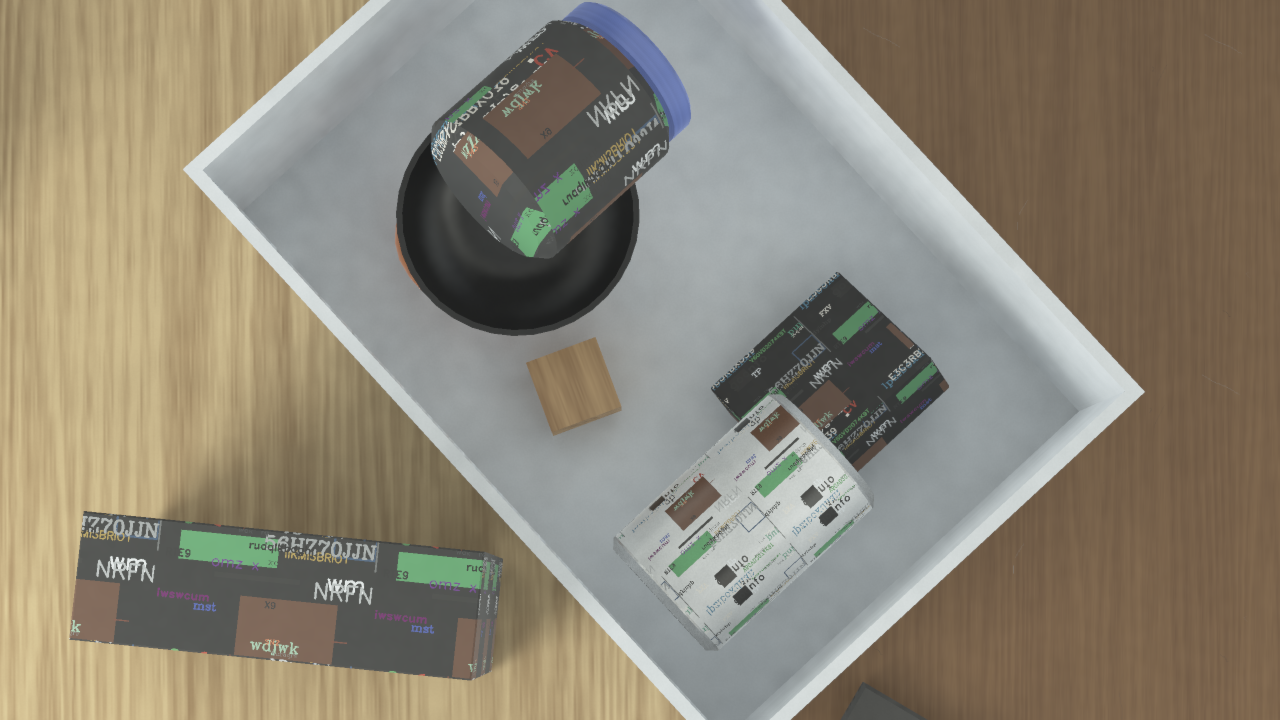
Input: At what distance from the camera does the box seen at (838, 372) appear (metres)? Digits only.
Output: 1.73
Input: How much distance separates the camera from the point at (811, 639) (metres)? Digits only.
Output: 1.77
Input: Estimate the distance from the camera to the can seen at (744, 521). Use metres. Digits only.
Output: 1.63
Input: how far apart the cube seen at (574, 386) and the box seen at (838, 372)
Use metres. Digits only.
Output: 0.13
Input: Checking: how far is the cube seen at (574, 386) from my camera right now (metres)? Digits only.
Output: 1.74
